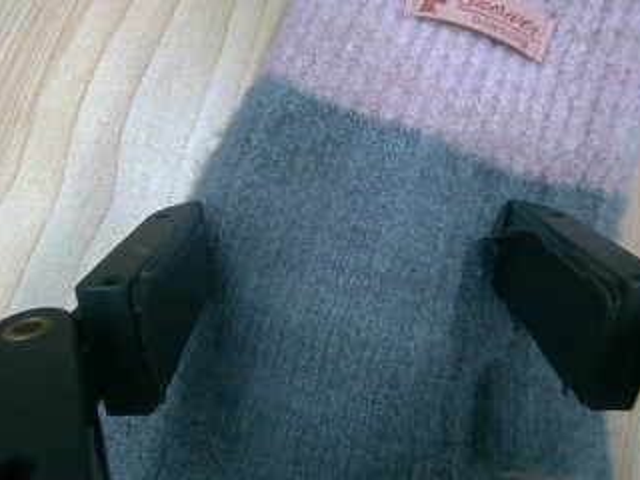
The spot at column 375, row 59 has a depth from the camera of 106 mm.
The spot at column 21, row 307 sits 110 mm from the camera.
The distance of the spot at column 21, row 307 from the spot at column 57, row 251 is about 16 mm.
Seen from the camera, the spot at column 391, row 335 lies at a depth of 94 mm.
Of the spot at column 245, row 187 and the spot at column 53, row 97, the one nearer the lens is the spot at column 245, row 187.
The distance from the camera to the spot at column 299, row 287 is 97 mm.
As far as I can tell, the spot at column 57, row 251 is 113 mm from the camera.
The spot at column 391, row 335 and the spot at column 375, row 59 sit about 66 mm from each other.
